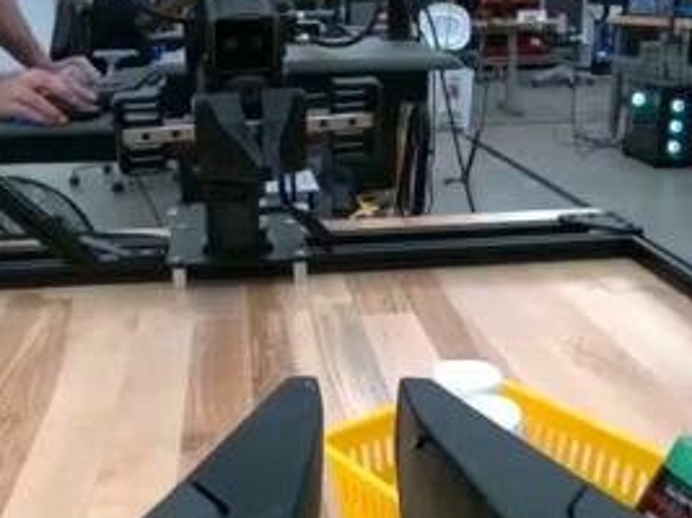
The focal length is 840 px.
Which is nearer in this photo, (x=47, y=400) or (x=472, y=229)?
(x=47, y=400)

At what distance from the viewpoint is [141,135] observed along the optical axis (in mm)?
573

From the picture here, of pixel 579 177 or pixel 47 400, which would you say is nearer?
pixel 47 400

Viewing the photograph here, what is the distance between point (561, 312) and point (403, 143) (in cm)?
91.8

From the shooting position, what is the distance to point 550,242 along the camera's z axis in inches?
31.69

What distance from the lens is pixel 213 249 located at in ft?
2.481

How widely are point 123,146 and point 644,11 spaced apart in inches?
201.99

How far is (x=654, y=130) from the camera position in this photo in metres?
4.898

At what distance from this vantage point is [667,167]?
16.027 ft

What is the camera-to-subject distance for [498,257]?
79.5 centimetres

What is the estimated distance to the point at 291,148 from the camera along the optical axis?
0.566m

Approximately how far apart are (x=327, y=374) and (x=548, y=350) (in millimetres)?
161

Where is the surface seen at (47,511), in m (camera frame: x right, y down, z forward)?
(-0.153, 0.129, 0.417)

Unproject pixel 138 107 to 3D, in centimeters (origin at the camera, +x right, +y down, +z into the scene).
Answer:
(-14.3, -10.4, 56.8)

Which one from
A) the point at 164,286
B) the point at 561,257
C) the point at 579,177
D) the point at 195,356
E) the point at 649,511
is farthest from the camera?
the point at 579,177

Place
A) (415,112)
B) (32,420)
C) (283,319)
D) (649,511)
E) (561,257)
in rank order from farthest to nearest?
1. (415,112)
2. (561,257)
3. (283,319)
4. (32,420)
5. (649,511)

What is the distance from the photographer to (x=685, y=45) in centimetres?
500.8

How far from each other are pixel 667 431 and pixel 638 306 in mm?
203

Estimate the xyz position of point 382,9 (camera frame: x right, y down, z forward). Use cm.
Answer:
(6.8, -49.9, 168.9)

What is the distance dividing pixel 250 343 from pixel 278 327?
34 millimetres

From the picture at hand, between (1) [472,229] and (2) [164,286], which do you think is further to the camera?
(1) [472,229]

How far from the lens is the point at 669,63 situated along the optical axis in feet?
16.302

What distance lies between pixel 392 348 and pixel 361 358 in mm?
28
